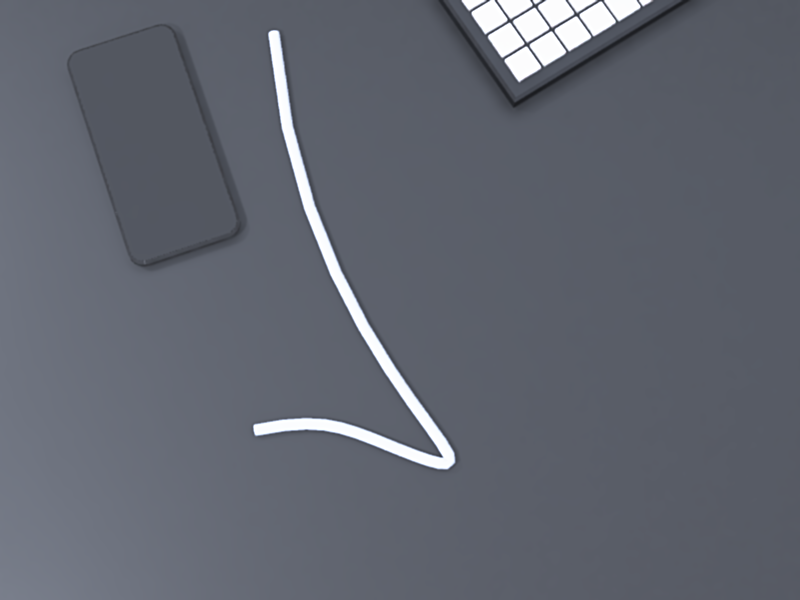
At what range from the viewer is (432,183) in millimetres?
1030

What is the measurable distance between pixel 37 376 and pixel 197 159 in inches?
6.52

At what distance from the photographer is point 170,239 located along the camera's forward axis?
3.318 feet

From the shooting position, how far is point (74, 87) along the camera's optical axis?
3.399 ft

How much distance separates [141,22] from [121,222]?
13.7 centimetres

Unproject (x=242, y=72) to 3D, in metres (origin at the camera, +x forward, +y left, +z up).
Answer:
(1.047, 0.100, 0.145)

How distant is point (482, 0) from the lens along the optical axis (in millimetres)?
1042

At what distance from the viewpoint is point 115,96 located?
3.391 feet

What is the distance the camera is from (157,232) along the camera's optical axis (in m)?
1.012

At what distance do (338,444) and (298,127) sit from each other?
204 millimetres

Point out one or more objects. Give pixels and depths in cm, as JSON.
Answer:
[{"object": "phone", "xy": [153, 145], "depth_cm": 102.6}]

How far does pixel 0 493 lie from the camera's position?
981 millimetres

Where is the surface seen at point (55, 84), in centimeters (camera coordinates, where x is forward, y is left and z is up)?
(104.4, 21.9, 13.7)

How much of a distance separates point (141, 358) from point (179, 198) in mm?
102

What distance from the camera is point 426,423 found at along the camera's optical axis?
0.987 m
